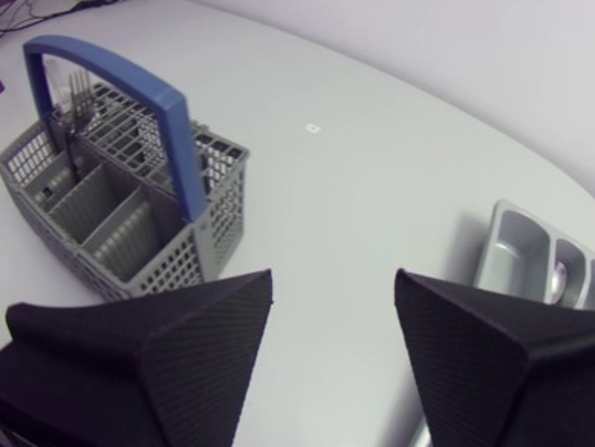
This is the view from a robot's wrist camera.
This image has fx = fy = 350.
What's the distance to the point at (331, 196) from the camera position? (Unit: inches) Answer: I'd estimate 16.5 in.
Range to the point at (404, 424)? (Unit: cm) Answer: The camera is 26.5 cm from the point at (404, 424).
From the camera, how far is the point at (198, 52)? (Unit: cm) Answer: I'd estimate 60.6 cm.
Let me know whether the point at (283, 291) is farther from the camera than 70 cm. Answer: No
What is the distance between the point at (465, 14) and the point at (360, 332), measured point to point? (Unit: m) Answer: Around 0.550 m, point to point.
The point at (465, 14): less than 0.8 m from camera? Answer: Yes
